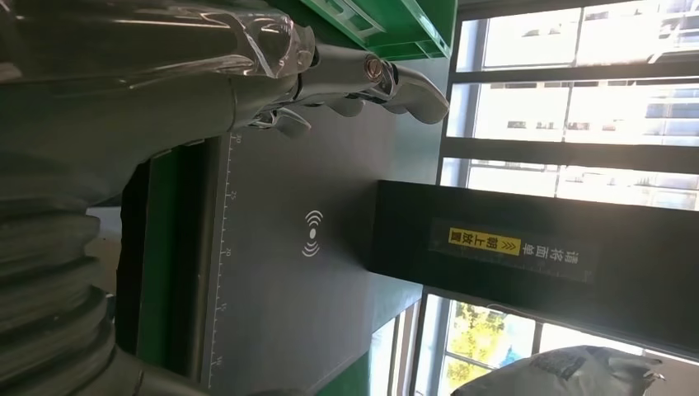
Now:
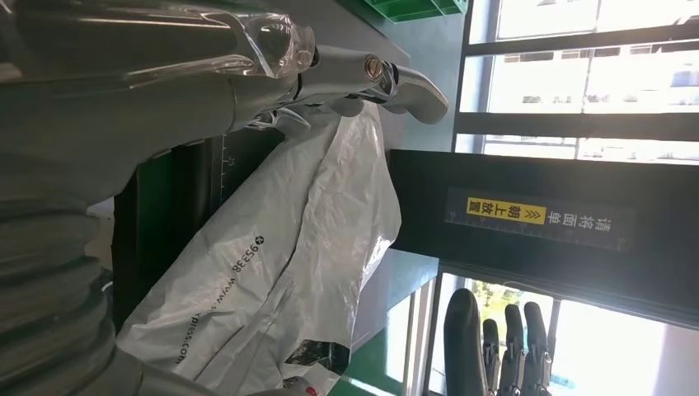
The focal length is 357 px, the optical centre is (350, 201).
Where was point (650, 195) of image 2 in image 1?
[613, 231]
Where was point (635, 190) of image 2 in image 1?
[600, 227]
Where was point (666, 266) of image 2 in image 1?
[628, 297]
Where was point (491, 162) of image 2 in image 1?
[472, 196]
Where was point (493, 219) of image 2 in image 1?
[472, 248]
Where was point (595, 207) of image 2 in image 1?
[566, 241]
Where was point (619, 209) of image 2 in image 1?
[586, 244]
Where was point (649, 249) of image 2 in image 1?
[613, 281]
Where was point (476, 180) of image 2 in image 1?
[458, 211]
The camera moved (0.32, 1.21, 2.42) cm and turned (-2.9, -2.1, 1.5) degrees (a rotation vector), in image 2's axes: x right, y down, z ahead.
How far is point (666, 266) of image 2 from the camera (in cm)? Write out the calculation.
Same point in image 1: (628, 297)
Lens distortion: small
Corrected for the turn = (628, 297) rotated by (2.9, 2.1, -1.5) degrees = (648, 273)
Shift in x = 648 - 666 = -18 px
Pixels from centre = 648 - 350 = 298 px
Depth = (focal length * move right - pixels from centre * move ahead) / shift = (357 * 0.32 - 298 * 2.42) / (-18) = (114.24 - 721.16) / (-18) = -606.92 / (-18) = 33.7 cm
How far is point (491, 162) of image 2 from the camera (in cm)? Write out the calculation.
Same point in image 1: (472, 196)
Lens distortion: small
Corrected for the turn = (472, 196) rotated by (2.9, 2.1, -1.5) degrees = (487, 174)
Shift in y = 174 - 162 = 12 px
Pixels from centre = 174 - 201 = -27 px
Depth = (focal length * move down - pixels from centre * move ahead) / shift = (357 * 1.21 - (-27) * 2.42) / 12 = (431.97 - (-65.34)) / 12 = 497.31 / 12 = 41.4 cm
